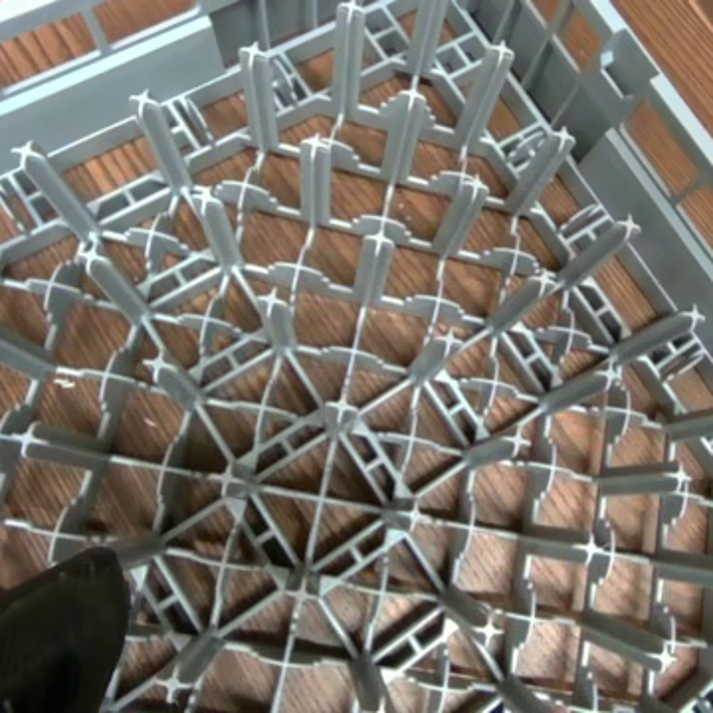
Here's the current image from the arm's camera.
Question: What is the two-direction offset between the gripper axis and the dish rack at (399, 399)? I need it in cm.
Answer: left by 2.1 and down by 10.1

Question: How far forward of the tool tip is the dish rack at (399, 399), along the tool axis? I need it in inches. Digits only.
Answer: 9.2

